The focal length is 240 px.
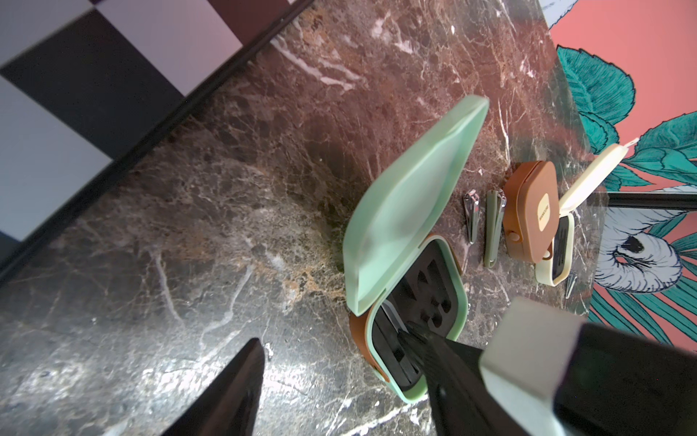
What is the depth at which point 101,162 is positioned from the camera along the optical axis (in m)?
0.081

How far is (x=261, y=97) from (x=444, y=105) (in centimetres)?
17.3

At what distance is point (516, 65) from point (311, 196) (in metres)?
0.328

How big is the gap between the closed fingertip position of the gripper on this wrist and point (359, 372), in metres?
0.116

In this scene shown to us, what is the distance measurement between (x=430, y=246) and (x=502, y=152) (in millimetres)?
183

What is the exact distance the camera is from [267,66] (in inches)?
5.37

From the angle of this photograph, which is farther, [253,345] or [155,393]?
[155,393]

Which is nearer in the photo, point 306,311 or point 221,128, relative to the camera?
point 221,128

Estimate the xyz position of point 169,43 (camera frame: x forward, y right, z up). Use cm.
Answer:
(8.9, -6.3, 5.7)

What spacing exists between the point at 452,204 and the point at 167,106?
23.8cm

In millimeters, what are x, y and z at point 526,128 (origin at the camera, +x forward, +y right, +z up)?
(338, 257, 108)

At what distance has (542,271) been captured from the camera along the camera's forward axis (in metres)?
0.381

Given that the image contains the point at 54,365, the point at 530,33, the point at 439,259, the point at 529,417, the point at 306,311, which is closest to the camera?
the point at 529,417

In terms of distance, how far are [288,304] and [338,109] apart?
12.3cm

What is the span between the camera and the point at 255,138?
0.135 metres

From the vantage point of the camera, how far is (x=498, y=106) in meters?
0.288

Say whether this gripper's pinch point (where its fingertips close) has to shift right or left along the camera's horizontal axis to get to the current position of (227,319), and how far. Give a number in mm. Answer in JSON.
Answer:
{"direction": "left", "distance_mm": 62}

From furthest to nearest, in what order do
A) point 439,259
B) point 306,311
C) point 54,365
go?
1. point 439,259
2. point 306,311
3. point 54,365

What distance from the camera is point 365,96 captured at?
17.6 cm

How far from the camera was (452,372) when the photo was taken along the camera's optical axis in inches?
2.90

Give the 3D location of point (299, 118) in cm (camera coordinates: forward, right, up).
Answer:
(14.9, -2.6, 5.3)

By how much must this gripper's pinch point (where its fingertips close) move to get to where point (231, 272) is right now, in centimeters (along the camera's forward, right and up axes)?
(3.7, -6.0, 1.9)

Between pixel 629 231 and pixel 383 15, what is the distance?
90.6cm

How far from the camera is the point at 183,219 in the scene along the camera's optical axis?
11.9 cm

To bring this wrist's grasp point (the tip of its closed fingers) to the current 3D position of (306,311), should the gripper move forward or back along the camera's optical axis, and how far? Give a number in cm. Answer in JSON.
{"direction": "forward", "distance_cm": 6.5}

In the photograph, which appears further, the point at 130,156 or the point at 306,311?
the point at 306,311

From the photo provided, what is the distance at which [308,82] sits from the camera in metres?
0.151
